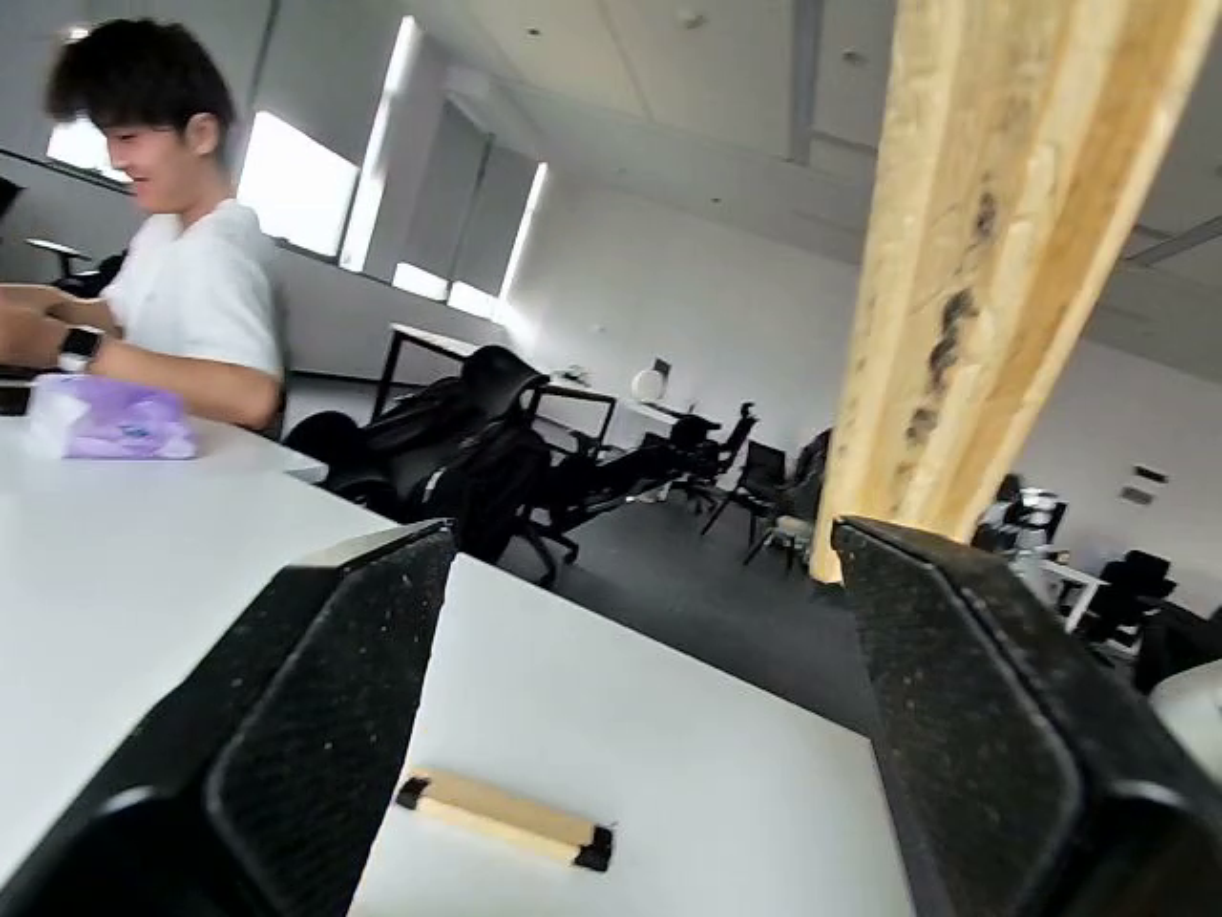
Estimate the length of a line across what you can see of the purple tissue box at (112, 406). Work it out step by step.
Actual size: about 8.0 cm
Edge pixels: (112, 456), (113, 380)
Size in the image = sqrt((113 - 112)^2 + (456 - 380)^2) = 76 px
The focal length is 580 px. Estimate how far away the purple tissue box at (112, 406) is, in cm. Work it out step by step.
Distance = focal length * actual size / size in the image = 580 * 8.0 / 76 = 61.1 cm
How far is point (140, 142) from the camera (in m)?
0.793
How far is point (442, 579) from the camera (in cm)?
9.6
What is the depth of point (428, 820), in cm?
32.3
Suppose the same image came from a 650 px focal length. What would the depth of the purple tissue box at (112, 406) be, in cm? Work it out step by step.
Distance = focal length * actual size / size in the image = 650 * 8.0 / 76 = 68.4 cm
